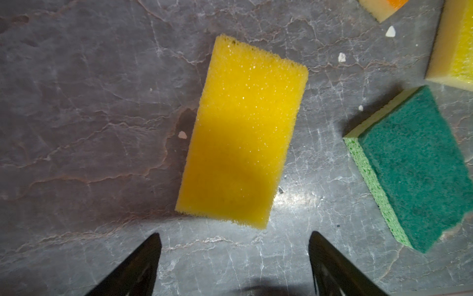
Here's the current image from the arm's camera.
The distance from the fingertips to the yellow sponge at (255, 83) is 94 mm.
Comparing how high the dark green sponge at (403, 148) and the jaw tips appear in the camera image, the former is higher.
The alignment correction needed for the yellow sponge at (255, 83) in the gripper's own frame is 16 mm to the right and 73 mm up.
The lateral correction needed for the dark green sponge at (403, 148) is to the right.
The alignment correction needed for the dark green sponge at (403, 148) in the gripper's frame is 133 mm to the right and 28 mm up.
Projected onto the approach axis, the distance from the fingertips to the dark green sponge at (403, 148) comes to 52 mm.
